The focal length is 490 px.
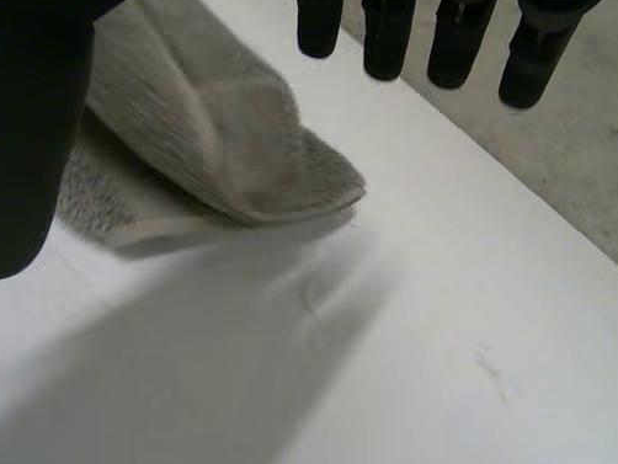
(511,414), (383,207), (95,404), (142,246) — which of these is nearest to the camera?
(95,404)

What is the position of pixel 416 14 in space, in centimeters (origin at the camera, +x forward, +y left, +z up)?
(60.9, -13.3, 26.9)

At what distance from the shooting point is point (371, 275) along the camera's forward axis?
279 mm

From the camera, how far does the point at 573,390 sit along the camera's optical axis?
319 mm

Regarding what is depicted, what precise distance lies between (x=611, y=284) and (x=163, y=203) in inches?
18.97

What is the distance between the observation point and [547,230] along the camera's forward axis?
0.518 m

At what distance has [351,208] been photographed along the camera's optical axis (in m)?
0.317

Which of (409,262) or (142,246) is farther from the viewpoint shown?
(409,262)

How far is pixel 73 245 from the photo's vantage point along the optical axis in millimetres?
185

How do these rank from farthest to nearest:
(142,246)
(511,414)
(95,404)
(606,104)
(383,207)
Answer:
(606,104), (383,207), (511,414), (142,246), (95,404)

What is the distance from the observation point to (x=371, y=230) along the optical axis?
1.025ft

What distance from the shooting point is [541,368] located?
0.315 meters

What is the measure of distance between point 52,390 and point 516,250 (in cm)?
38.7

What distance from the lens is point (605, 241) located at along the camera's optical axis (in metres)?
0.591

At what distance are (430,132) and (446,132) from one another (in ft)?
0.148

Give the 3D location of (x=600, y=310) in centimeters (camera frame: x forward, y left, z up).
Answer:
(44.1, -26.4, -7.2)

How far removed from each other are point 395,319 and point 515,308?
0.134 meters

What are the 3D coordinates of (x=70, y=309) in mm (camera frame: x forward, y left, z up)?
(169, 85, -28)

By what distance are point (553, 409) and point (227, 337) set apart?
0.215 metres

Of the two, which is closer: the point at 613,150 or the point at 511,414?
the point at 511,414

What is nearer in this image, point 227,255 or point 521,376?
point 227,255

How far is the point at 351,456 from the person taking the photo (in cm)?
19.3

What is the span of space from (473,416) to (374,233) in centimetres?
12.2
